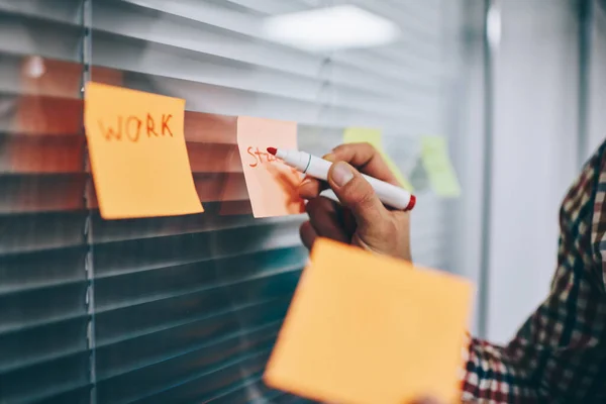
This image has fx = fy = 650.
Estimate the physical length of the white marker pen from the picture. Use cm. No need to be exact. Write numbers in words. Eleven centimetres.
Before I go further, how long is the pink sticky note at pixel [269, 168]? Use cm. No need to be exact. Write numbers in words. Seven centimetres.
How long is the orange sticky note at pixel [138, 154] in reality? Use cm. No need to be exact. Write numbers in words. Nine centimetres.
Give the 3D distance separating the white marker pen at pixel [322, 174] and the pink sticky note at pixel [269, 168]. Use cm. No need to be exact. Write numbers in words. Four centimetres.
